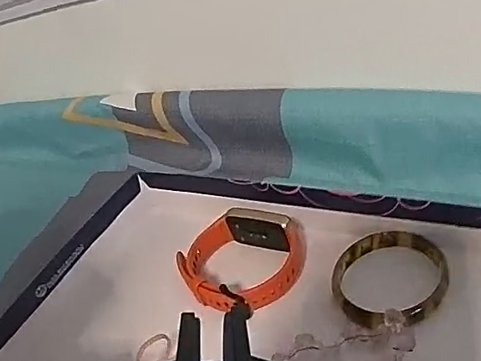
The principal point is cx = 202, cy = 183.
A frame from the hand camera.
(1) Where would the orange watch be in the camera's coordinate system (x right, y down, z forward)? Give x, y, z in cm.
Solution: (2.4, 1.6, 30.4)
